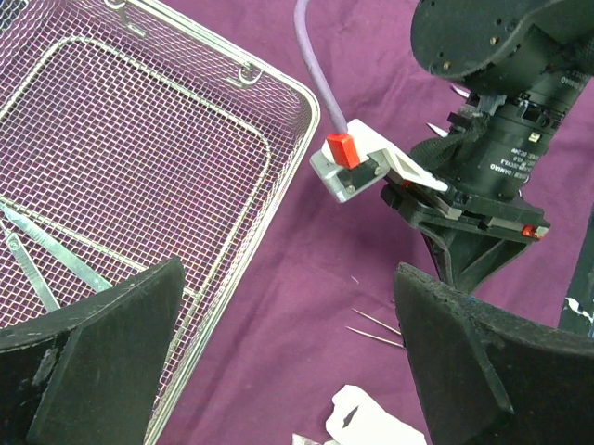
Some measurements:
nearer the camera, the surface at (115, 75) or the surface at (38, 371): the surface at (38, 371)
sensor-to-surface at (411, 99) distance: 15 inches
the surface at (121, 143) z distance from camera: 12 inches
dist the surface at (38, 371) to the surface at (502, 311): 4 inches
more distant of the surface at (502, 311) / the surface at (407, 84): the surface at (407, 84)
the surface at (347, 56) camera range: 15 inches
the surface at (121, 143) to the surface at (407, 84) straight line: 11 inches
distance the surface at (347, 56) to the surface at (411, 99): 3 inches
